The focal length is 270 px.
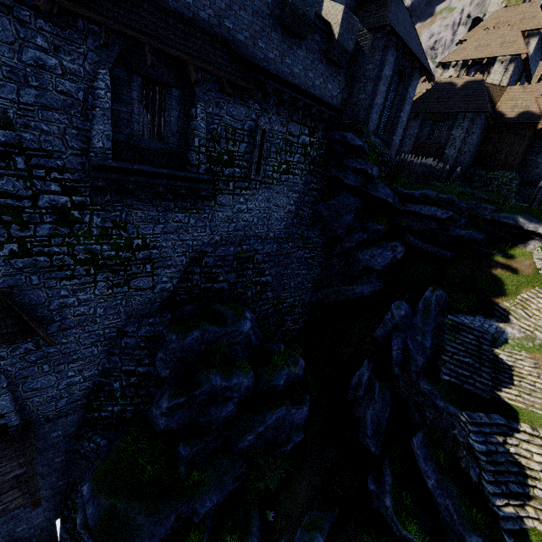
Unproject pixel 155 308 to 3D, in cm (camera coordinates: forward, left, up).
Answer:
(1195, 510, -166)

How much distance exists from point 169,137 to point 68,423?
1217 cm

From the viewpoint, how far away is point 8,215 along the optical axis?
7668 millimetres

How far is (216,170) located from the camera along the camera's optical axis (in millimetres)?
11414

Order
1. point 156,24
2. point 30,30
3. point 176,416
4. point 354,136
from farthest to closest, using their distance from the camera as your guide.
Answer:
point 354,136 → point 176,416 → point 156,24 → point 30,30

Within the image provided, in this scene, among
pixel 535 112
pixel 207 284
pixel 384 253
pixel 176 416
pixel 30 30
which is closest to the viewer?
pixel 30 30

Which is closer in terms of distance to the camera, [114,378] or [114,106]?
[114,106]

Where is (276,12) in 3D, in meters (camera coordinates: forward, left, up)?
(10.19, -0.21, 9.73)

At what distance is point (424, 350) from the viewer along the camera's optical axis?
14.5m

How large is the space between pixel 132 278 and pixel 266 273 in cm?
683

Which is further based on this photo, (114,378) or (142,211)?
(114,378)

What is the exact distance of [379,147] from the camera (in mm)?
18000

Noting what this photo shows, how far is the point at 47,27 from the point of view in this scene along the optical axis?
684cm

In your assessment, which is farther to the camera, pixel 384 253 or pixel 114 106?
pixel 384 253

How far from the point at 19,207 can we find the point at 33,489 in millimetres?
8584

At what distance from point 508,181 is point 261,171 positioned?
2253 centimetres

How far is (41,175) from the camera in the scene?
25.6ft

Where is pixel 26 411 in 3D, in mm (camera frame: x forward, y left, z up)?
(9961, 8980, -5152)

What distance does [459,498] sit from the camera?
34.4ft

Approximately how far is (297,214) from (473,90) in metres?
20.1

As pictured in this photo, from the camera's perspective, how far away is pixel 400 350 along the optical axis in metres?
15.2

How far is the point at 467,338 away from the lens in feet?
49.2

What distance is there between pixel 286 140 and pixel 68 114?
8838 millimetres
